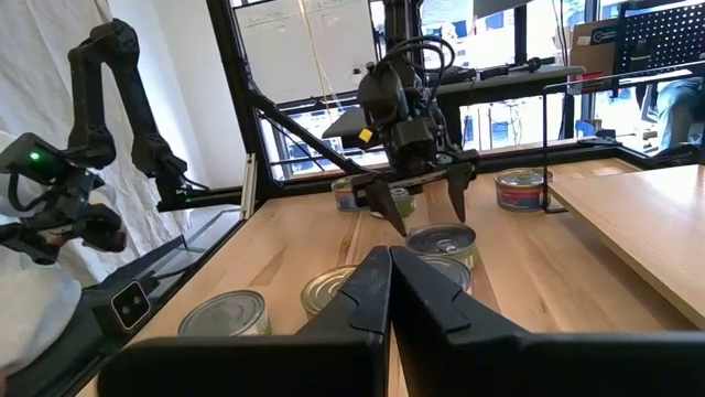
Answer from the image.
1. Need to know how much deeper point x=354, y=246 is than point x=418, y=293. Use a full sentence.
Subtracting the depth of point x=418, y=293 from that of point x=354, y=246 gives 17.1 inches.
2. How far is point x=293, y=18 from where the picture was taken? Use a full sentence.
The photo places point x=293, y=18 at a depth of 82.5 inches.
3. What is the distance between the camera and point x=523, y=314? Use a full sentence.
Looking through the camera, point x=523, y=314 is about 13.0 inches away.
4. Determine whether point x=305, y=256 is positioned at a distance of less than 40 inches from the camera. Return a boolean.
true
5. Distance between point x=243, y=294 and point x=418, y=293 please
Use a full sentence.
The Euclidean distance from point x=243, y=294 to point x=418, y=293 measures 13.0 inches.
